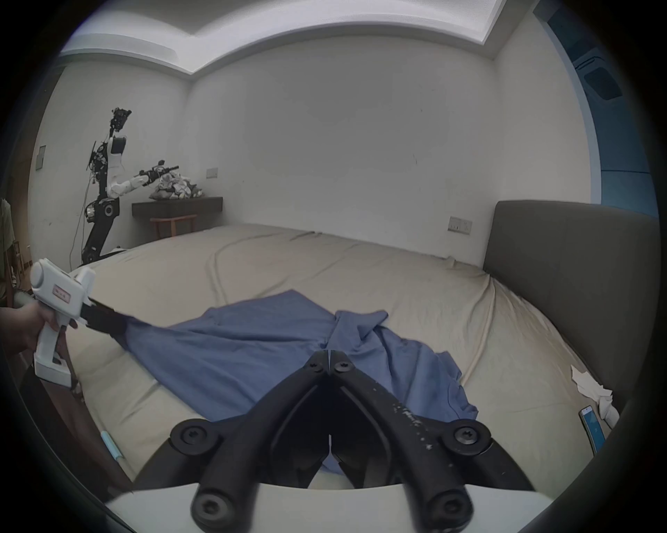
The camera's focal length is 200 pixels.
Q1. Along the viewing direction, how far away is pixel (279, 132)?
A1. 129.0 cm.

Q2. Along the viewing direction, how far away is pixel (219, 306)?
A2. 42.1 cm.

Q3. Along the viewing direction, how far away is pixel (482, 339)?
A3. 39.7 cm.

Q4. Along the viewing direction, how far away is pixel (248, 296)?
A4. 49.2 cm.

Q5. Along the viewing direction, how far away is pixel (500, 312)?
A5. 53.2 cm.

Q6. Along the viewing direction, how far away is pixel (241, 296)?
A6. 48.8 cm.

